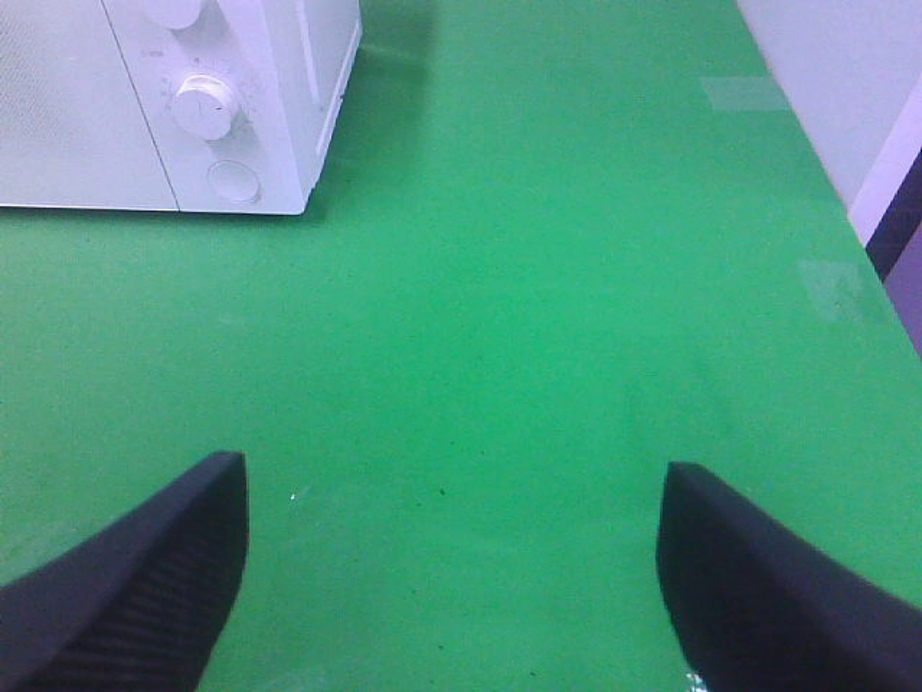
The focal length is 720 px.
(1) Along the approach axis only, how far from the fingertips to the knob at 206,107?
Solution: 36.0 centimetres.
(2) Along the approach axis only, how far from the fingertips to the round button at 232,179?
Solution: 40.3 centimetres.
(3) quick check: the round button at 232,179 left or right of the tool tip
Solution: Left.
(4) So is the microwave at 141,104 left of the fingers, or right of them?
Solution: Left.
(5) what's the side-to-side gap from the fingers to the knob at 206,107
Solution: Left by 14.8 centimetres.
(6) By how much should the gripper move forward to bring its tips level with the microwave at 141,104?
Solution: 38.1 centimetres.
